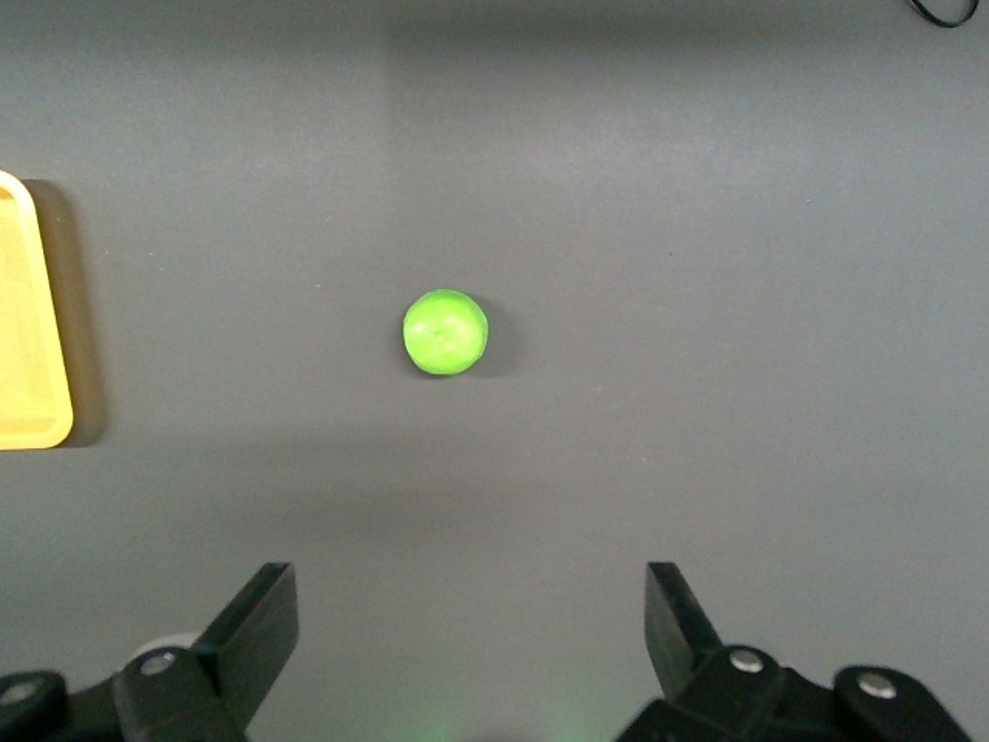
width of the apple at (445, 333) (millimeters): 78
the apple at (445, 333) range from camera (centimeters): 53
